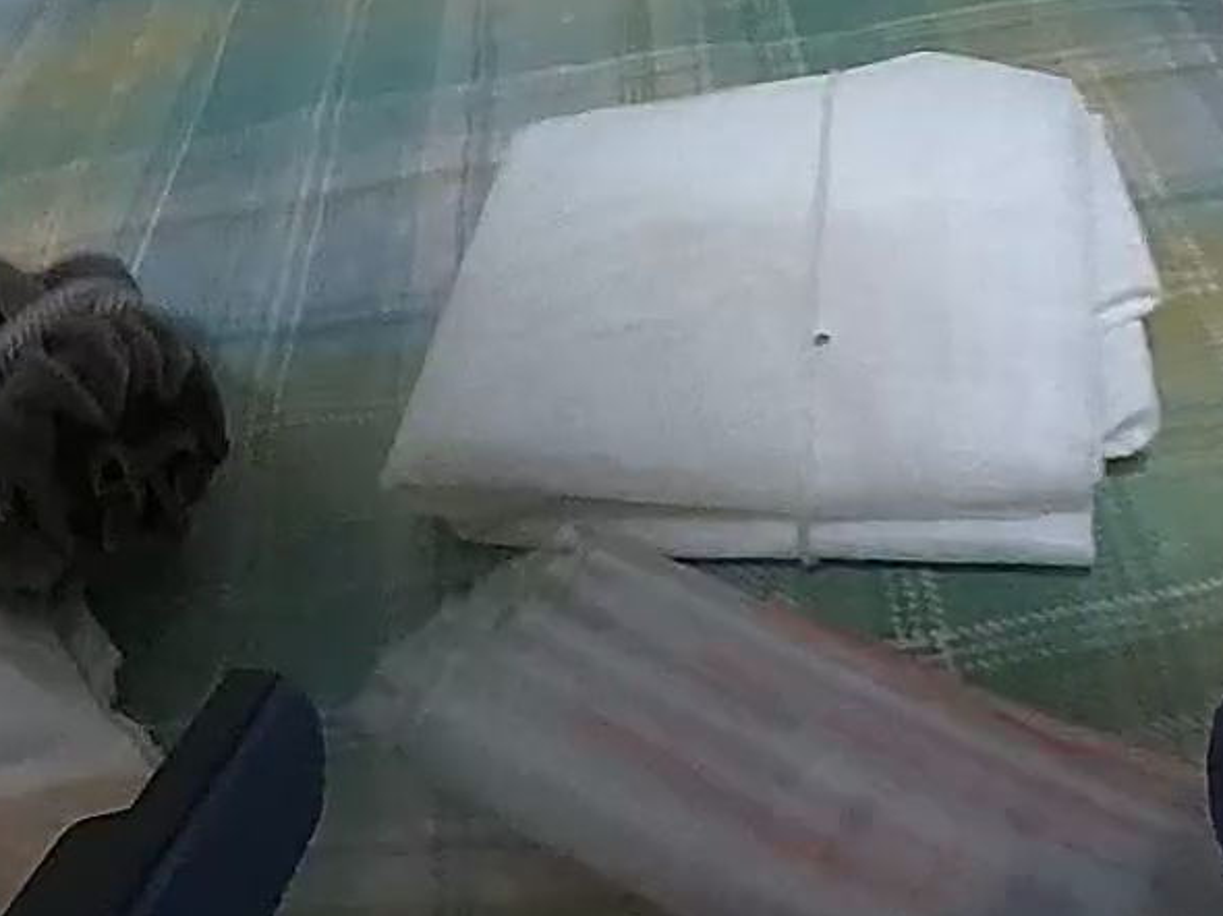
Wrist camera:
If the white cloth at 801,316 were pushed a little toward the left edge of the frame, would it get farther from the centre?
No.
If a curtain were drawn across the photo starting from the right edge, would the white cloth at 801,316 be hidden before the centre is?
Yes.
